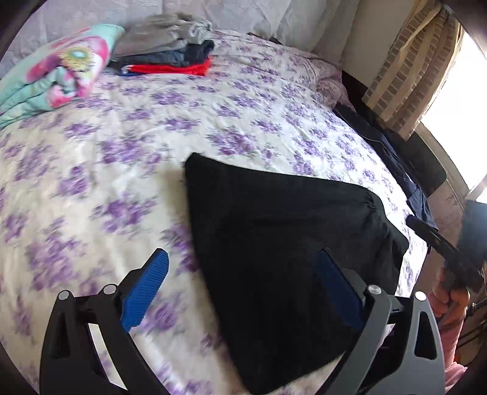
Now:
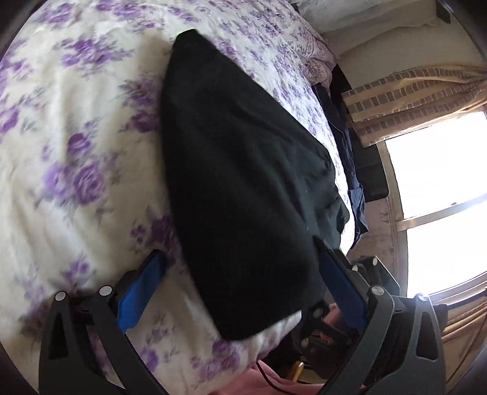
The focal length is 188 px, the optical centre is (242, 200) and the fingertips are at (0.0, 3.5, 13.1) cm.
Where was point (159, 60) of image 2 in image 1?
[181, 197]
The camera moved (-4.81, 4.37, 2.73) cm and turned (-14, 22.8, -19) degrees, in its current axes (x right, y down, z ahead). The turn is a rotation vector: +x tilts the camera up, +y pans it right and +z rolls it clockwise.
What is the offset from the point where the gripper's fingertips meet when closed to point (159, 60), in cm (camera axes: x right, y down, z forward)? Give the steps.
In image 1: (181, 197)
Lens distortion: too large to triangulate
Depth: about 11.7 cm
Right of the camera: about -7.2 cm
Down from the camera: about -12.1 cm
Offset = (right, down, depth) - fingertips = (-7.2, -12.1, 11.7) - (0.0, 3.5, 13.1) = (-7.2, -15.6, -1.4) cm
Between the fingers? no
